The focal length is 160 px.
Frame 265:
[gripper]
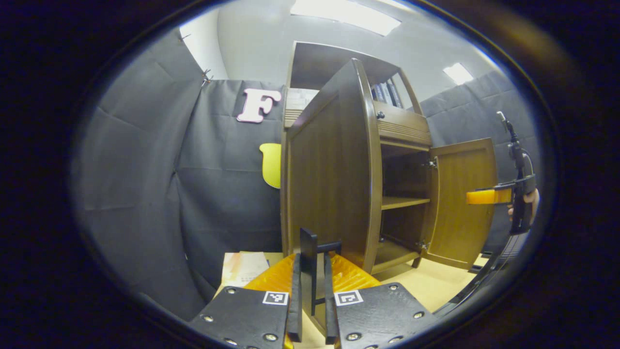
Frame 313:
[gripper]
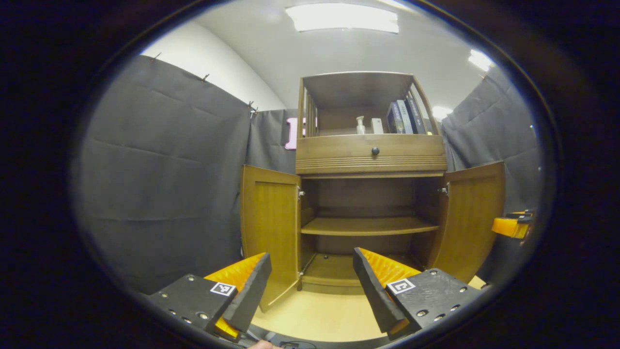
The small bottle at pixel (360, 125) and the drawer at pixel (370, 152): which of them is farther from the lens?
The small bottle
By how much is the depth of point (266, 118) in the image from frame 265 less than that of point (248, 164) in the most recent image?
25.4 centimeters
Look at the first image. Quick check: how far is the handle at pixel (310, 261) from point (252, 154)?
About 85.6 centimeters
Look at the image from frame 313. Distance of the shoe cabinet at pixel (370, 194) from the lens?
About 82.6 centimeters
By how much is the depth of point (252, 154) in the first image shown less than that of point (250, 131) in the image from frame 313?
39.6 centimeters
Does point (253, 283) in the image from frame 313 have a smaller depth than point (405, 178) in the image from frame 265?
Yes
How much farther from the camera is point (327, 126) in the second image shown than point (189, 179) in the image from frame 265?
27.1 centimeters
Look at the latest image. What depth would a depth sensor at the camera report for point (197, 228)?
About 69.6 centimeters
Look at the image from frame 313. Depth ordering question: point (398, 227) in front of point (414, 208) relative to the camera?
Yes
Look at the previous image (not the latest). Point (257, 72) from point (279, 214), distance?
About 236.5 centimeters
